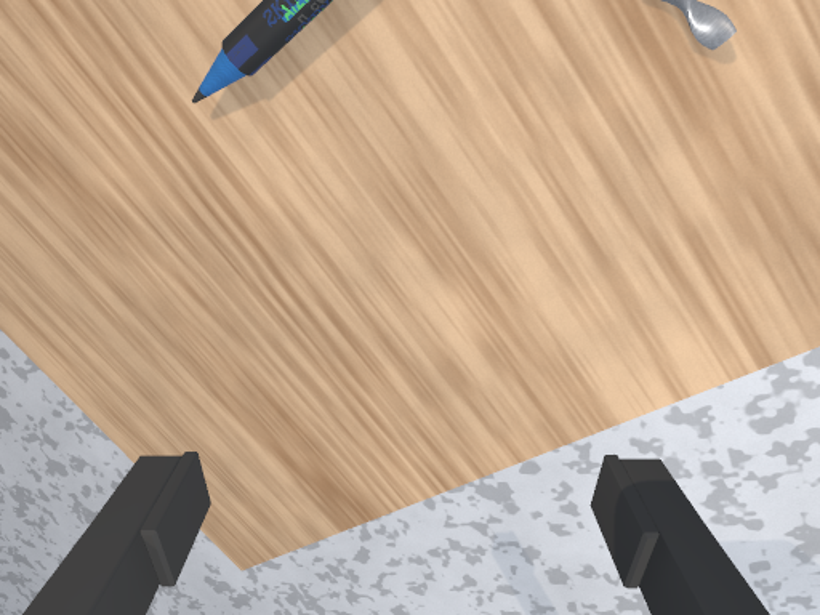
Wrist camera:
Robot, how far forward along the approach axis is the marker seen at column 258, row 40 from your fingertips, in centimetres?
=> 12.5 centimetres.
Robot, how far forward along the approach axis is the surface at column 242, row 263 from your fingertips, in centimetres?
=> 13.9 centimetres.
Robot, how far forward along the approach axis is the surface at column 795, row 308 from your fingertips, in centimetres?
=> 8.7 centimetres.
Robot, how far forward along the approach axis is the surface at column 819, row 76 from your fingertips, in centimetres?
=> 9.5 centimetres.
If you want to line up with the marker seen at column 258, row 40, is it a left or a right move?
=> Left.
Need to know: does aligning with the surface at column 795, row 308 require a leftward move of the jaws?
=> No.
